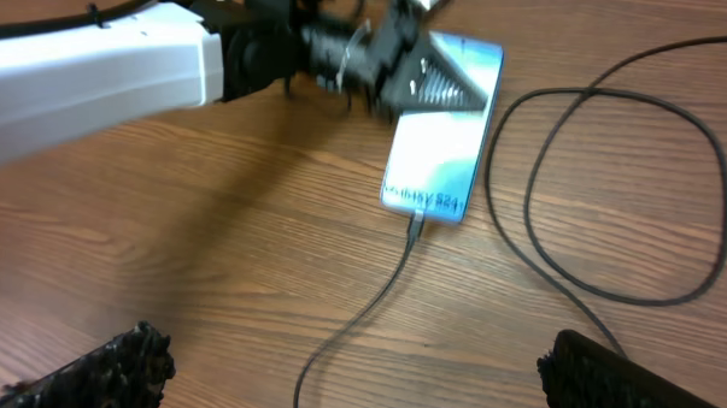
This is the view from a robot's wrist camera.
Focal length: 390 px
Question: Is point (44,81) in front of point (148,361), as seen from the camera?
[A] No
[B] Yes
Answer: [A] No

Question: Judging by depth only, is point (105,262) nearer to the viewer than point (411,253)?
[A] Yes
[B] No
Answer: [B] No

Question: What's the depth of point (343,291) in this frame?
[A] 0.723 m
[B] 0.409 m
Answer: [B] 0.409 m

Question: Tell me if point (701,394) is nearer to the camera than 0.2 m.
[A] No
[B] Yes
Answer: [A] No

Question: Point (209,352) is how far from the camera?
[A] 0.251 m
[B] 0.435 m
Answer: [B] 0.435 m

